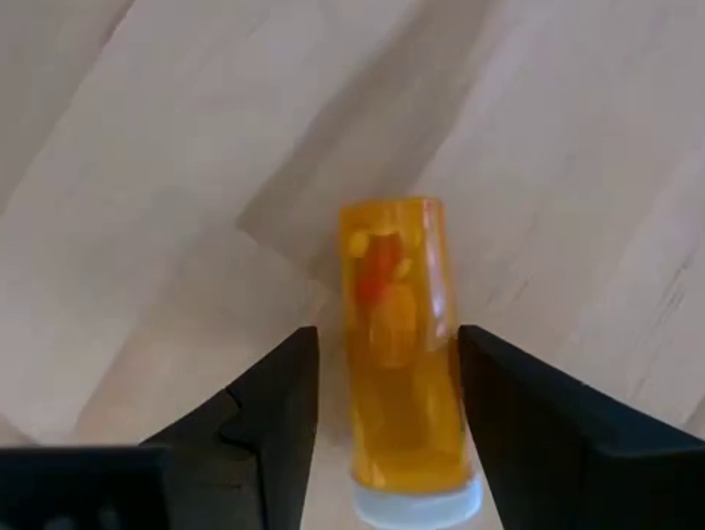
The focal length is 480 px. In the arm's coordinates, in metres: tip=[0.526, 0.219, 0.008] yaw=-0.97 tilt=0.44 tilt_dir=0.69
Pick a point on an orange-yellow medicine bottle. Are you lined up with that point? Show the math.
Orange-yellow medicine bottle: pixel (400, 337)
Spot straight below the gripper: (397, 344)
Offset right in the picture: about 0.000 m
Offset up in the picture: about 0.002 m
Picture right, in the arm's axes = (cos(yaw), sin(yaw)) = (cos(-0.97), sin(-0.97)) = (0.565, -0.825)
Picture up, in the arm's axes = (-sin(yaw), cos(yaw)) = (0.825, 0.565)
Move = offset right * picture right + offset up * picture up = 0.000 * (0.565, -0.825) + 0.002 * (0.825, 0.565) = (0.002, 0.001) m
Goal = tip + move = (0.526, 0.219) + (0.002, 0.001) = (0.528, 0.220) m
Length of the move = sqrt(0.002^2 + 0.001^2) = 0.002 m
Lined up (within 0.02 m)? 0.002 < 0.02, so yes
